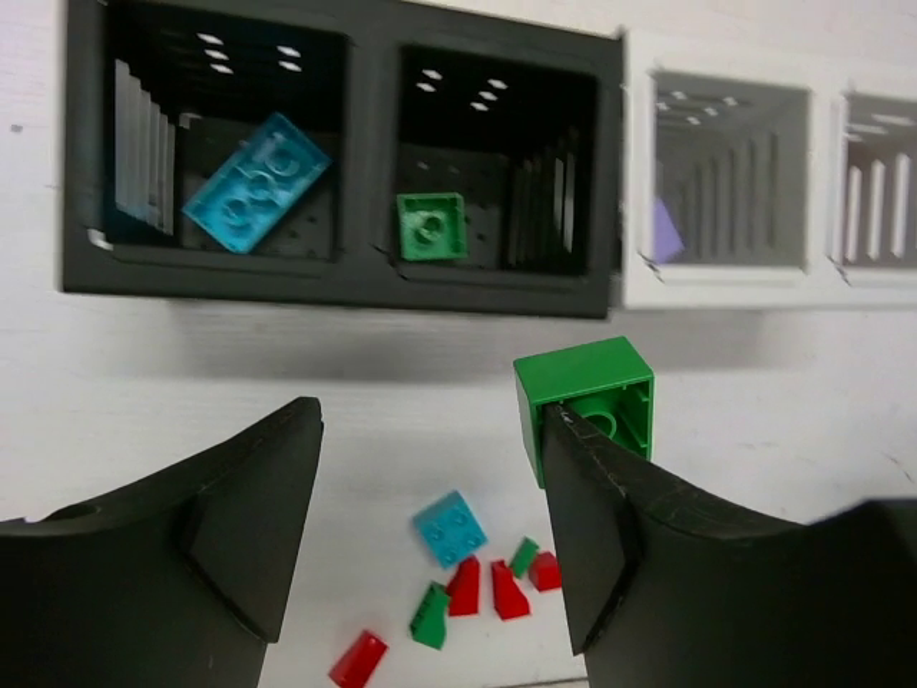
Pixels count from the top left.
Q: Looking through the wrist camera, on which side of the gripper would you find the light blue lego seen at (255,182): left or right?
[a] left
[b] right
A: [a]
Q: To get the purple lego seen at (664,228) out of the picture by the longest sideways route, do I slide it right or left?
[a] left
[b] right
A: [a]
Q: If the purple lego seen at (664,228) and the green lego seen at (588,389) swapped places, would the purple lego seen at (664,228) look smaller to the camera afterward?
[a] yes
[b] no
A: [b]
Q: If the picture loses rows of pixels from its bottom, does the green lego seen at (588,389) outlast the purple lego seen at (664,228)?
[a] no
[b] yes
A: [a]
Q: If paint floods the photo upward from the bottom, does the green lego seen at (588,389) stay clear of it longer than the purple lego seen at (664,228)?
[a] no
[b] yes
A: [a]
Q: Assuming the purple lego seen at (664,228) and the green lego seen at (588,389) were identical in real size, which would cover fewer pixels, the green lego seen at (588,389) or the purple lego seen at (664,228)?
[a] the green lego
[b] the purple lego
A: [b]
